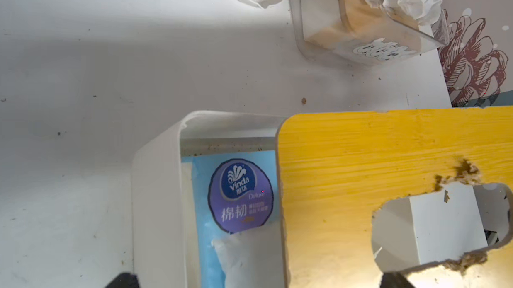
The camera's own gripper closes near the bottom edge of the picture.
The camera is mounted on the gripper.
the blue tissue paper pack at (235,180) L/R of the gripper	left
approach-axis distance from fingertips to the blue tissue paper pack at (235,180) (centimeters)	7.6
